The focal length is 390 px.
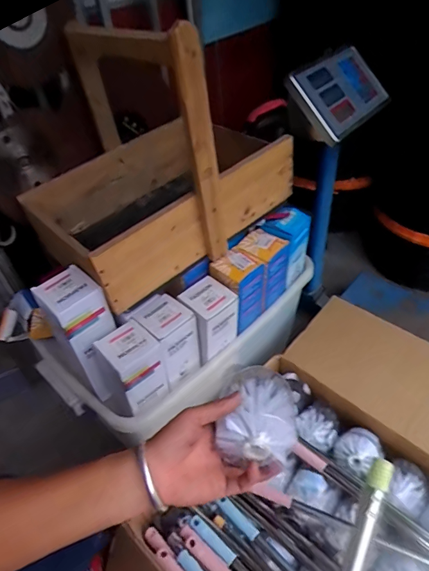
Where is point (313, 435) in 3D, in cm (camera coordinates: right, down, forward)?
(19.0, 29.0, 75.7)

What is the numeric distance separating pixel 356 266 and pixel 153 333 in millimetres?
995

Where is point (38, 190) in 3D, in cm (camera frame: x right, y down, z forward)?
(-34.7, -18.8, 77.6)

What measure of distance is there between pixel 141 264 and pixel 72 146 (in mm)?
352

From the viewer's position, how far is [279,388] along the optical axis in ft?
1.430

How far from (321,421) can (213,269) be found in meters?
0.371

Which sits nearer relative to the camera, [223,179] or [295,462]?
[223,179]

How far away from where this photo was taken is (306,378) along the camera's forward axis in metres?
0.846

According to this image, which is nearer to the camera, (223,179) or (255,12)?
(223,179)

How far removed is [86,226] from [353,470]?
0.724 metres

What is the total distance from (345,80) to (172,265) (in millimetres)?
483

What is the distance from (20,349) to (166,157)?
0.807 meters

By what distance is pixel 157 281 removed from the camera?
0.676 metres

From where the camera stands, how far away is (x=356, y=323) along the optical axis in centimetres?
85.6

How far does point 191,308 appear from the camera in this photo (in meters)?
0.685

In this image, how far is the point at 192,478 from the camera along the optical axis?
1.246ft

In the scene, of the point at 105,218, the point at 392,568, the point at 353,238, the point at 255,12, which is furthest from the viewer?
the point at 353,238

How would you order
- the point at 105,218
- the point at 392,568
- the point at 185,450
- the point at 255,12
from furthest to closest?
the point at 255,12 > the point at 105,218 > the point at 392,568 > the point at 185,450

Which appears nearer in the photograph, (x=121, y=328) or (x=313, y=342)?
(x=121, y=328)

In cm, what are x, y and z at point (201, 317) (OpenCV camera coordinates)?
(-2.2, 5.6, 68.1)

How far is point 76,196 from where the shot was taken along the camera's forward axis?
806 mm

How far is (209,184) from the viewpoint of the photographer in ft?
2.035

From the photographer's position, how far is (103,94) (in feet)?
2.601
